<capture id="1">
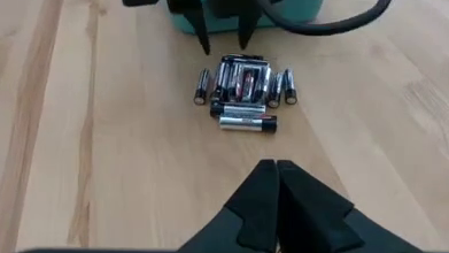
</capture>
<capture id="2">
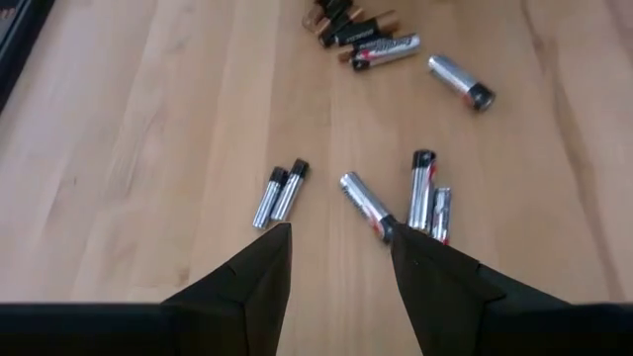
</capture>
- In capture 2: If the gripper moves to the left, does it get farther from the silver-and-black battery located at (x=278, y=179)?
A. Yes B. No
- B
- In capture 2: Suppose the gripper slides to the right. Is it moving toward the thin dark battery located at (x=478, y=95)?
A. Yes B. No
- A
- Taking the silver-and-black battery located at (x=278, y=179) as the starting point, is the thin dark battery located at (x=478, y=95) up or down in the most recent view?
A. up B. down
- A
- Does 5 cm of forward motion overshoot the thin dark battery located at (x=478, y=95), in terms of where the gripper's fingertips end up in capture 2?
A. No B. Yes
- A
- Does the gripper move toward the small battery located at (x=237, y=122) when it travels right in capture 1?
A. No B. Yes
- A
